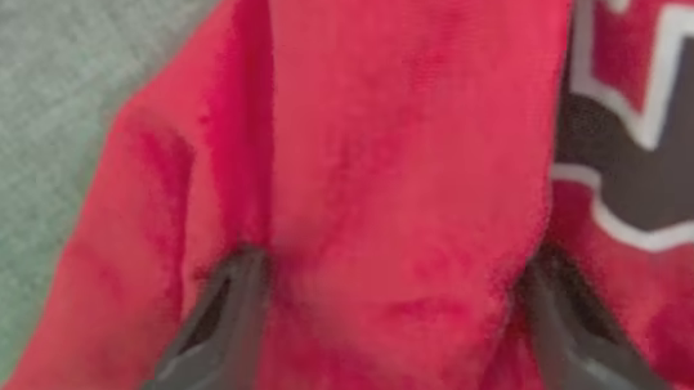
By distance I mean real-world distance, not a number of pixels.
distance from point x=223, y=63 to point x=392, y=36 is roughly 1.0 inches
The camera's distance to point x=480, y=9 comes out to 3.3 inches.
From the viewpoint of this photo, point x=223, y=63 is 3.7 inches away.
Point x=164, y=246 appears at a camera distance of 3.8 inches.
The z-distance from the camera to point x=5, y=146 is 3.9 inches.
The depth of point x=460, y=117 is 3.5 inches.
